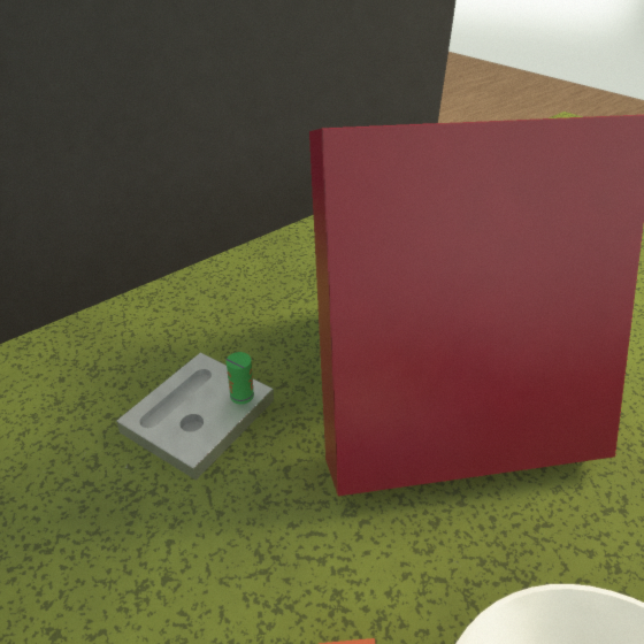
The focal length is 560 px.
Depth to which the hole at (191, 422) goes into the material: 0.7 centimeters
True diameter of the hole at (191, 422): 1.5 centimeters
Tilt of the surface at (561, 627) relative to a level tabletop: 51°
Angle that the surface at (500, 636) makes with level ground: 52°
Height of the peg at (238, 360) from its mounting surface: 3.3 centimeters
